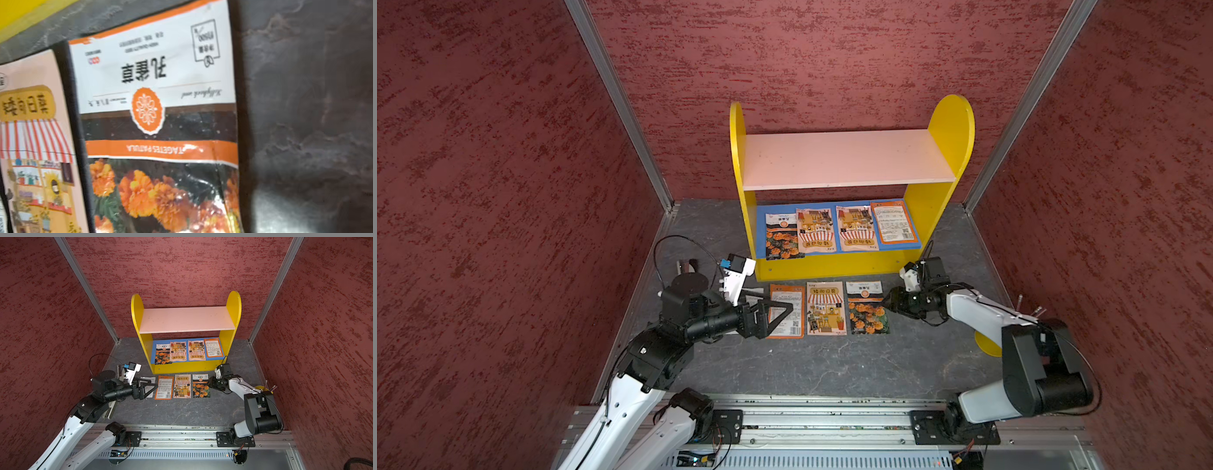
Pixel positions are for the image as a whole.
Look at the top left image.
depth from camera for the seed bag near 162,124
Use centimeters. That's 14.0 cm.
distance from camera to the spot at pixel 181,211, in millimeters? About 140 mm.
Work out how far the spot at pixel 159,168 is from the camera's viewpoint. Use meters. 0.147 m, roughly.
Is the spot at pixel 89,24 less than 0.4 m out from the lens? yes
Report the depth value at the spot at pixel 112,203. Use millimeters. 173 mm.
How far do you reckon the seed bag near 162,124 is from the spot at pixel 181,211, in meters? Somewhere around 0.045 m.
